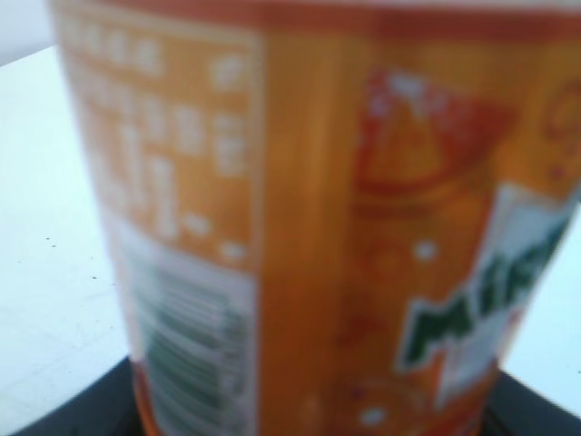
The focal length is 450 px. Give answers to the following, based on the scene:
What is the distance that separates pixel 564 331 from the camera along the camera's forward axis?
0.222m

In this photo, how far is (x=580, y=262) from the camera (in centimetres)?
27.7

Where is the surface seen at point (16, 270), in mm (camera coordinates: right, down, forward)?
(-142, 35, 234)

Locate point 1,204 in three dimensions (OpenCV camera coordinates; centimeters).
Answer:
(-18.0, 0.1, 28.1)

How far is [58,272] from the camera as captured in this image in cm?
23.7

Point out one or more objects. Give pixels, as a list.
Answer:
- blurred label (317, 226)

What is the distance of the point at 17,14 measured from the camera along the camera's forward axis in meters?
0.600

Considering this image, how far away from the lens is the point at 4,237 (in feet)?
0.834

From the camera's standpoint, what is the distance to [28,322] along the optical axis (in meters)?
0.206

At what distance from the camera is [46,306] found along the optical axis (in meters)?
0.216

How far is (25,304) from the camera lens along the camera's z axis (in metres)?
0.215
